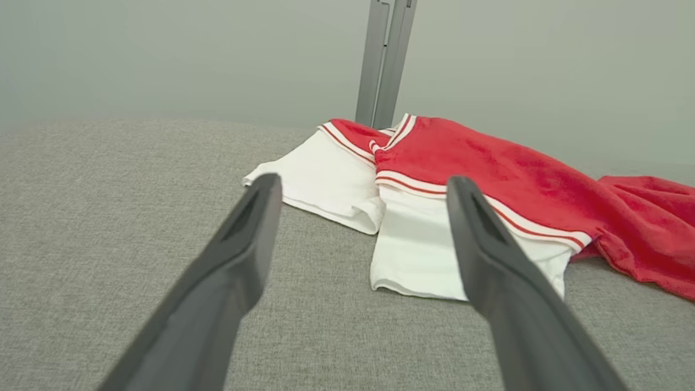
Could you check if the spot at pixel (17, 85) is closer to the camera than 30cm?
No.
Distance of the spot at pixel (642, 223) from the lens?
30.3cm.
Along the viewing direction, how far away is the spot at pixel (460, 156)?
36.3cm.
Check: the spot at pixel (120, 224) nearer than 20cm to camera?
No.
